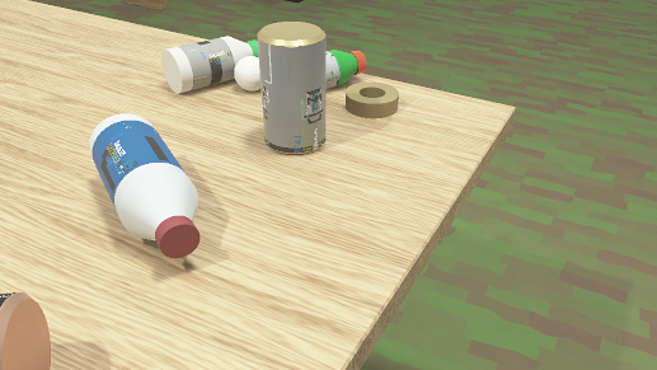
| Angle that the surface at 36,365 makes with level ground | 90° |
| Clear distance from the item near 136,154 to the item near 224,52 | 15.6 cm |
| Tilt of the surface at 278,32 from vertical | 90° |
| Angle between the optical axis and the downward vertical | 57° |
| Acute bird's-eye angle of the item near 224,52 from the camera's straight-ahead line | 52° |
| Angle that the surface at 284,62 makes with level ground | 90° |
